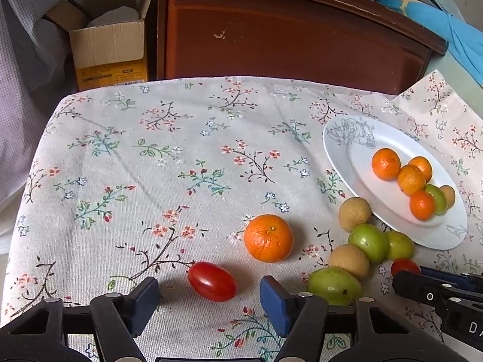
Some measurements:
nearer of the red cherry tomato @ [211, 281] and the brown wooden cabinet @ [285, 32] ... the red cherry tomato
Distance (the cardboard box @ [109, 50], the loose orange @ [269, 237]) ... 40.1 cm
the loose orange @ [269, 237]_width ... 3.3 cm
